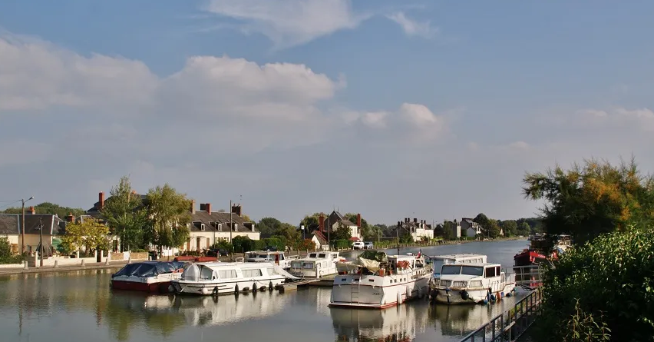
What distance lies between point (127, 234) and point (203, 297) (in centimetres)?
3264

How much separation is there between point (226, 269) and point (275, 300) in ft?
13.6

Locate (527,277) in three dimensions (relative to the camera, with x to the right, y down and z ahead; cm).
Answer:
(1638, 874, 5343)

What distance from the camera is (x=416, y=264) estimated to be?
54612 mm

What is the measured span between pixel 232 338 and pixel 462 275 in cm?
1637

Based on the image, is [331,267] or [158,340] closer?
[158,340]

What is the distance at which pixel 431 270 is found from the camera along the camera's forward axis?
1985 inches

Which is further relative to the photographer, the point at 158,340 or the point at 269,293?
the point at 269,293

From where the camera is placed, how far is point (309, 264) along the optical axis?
51.4 metres

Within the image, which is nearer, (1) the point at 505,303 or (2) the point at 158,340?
(2) the point at 158,340

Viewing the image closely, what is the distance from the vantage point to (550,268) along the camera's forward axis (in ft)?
78.4

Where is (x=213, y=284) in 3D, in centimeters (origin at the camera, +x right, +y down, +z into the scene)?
(-705, 703, 3952)

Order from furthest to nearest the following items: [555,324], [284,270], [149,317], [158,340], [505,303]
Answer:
1. [284,270]
2. [505,303]
3. [149,317]
4. [158,340]
5. [555,324]

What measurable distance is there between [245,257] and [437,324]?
3794cm

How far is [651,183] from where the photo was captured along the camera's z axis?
126 feet

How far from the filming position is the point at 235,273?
137ft

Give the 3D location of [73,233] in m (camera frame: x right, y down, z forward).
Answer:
(-24.72, 6.06, 61.77)

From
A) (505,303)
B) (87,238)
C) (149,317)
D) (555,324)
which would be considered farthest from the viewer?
(87,238)

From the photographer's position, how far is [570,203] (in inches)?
1597

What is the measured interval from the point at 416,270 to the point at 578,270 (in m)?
26.9

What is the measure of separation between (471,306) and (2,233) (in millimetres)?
51853

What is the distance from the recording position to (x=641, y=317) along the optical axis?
13014 millimetres

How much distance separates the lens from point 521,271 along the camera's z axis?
51.7m
